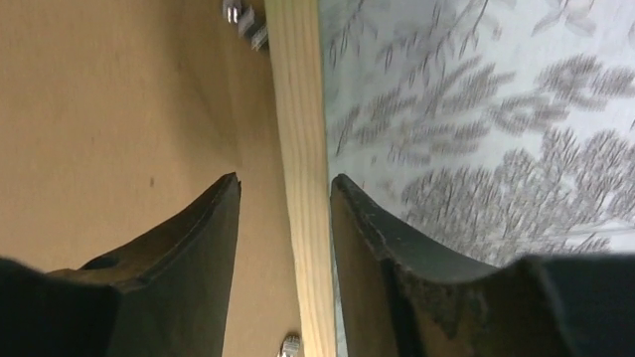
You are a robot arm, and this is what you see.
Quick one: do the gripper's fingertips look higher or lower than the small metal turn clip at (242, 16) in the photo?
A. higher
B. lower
B. lower
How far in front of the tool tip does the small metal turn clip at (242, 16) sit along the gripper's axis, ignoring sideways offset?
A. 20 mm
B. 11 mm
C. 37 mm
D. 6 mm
C. 37 mm
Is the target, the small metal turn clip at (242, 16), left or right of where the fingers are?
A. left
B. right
A. left
